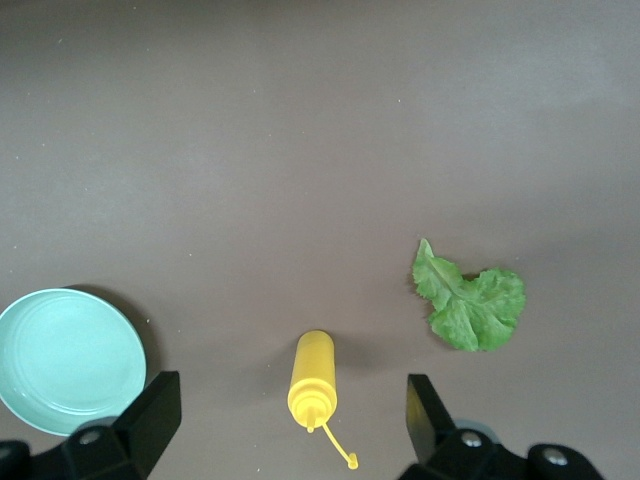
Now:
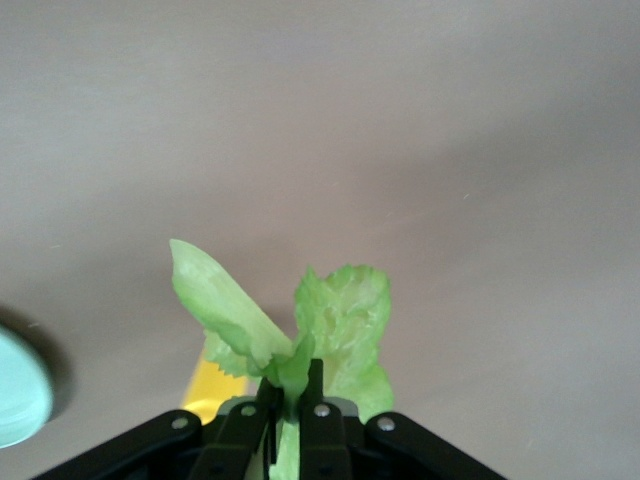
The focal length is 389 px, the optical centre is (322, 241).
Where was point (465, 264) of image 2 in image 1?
[512, 314]
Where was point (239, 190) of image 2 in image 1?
[345, 229]
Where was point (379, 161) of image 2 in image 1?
[453, 221]
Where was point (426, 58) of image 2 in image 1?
[493, 153]
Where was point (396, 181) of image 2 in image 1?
[464, 238]
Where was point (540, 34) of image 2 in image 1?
[572, 148]
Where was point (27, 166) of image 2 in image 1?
[192, 189]
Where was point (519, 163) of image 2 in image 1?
[557, 236]
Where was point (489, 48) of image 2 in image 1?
[537, 152]
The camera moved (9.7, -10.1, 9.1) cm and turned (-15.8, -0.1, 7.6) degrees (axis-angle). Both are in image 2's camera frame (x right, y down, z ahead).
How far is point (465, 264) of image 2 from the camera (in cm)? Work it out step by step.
In image 1: (512, 314)
Lens distortion: small
Without the rotation = (512, 314) rotated by (15.8, 0.1, -7.6) degrees = (513, 180)
Parallax in y = 180 − 264 = -84 px
Pixels from centre = 180 − 241 = -61 px
Depth = (focal length × move down − pixels from centre × move ahead) ÷ parallax = (389 × (-10.1) − (-61) × 9.1) ÷ (-84) = (-3928.9 − (-555.1)) ÷ (-84) = -3373.8 ÷ (-84) = 40.2 cm
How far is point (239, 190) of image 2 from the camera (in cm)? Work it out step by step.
In image 1: (345, 229)
Lens distortion: small
Without the rotation = (345, 229) rotated by (15.8, 0.1, -7.6) degrees = (338, 115)
Parallax in x = 338 − 239 = 99 px
Pixels from centre = 338 − 322 = 16 px
Depth = (focal length × move right − pixels from centre × move ahead) ÷ parallax = (389 × 9.7 − 16 × 9.1) ÷ 99 = (3773.3 − 145.6) ÷ 99 = 3627.7 ÷ 99 = 36.6 cm
